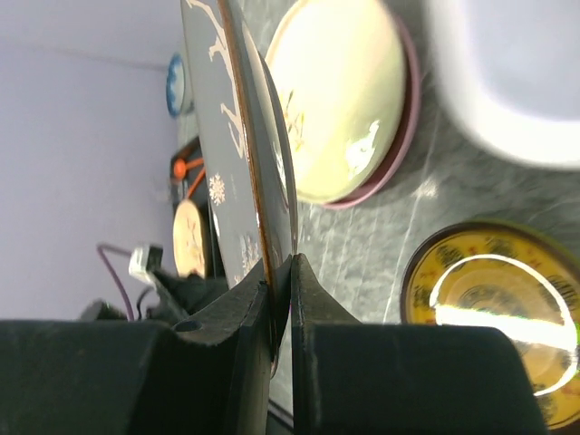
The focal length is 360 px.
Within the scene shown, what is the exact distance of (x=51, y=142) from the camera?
760 mm

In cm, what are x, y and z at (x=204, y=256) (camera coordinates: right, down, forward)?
(-18.1, 7.9, 69.5)

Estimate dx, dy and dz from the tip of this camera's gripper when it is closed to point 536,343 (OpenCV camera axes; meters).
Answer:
(0.164, 0.066, 0.084)

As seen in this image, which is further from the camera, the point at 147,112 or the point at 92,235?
the point at 147,112

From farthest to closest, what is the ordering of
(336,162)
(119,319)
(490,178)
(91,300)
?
(91,300)
(119,319)
(336,162)
(490,178)

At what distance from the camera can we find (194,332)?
0.069m

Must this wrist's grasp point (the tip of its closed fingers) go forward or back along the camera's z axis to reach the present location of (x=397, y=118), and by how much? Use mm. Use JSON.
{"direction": "forward", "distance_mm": 134}

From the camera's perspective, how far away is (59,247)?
0.755m

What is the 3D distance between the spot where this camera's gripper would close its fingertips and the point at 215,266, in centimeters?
53.8

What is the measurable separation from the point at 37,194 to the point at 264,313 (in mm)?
847

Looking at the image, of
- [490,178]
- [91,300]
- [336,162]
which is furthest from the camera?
[91,300]

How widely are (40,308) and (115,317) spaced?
0.395 m

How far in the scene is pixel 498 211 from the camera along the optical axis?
25.9cm

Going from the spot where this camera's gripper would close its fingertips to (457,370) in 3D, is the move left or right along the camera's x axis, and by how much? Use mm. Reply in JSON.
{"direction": "right", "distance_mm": 19}

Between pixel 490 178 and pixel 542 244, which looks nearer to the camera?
pixel 542 244

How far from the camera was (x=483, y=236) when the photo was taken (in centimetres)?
25.4

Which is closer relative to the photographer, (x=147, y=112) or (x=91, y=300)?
(x=91, y=300)

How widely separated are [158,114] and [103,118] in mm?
125

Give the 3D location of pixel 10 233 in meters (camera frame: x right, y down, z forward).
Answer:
(-0.579, 0.036, 0.710)

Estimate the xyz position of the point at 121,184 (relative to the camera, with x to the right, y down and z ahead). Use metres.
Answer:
(-0.411, -0.074, 0.831)

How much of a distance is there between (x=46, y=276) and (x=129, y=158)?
1.024ft

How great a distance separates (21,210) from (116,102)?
315 mm

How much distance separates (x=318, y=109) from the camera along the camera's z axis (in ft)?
1.182

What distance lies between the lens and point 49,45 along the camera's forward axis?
29.73 inches

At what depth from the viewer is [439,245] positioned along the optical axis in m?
0.282

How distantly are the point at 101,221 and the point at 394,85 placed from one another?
2.444ft

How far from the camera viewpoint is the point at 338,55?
0.334m
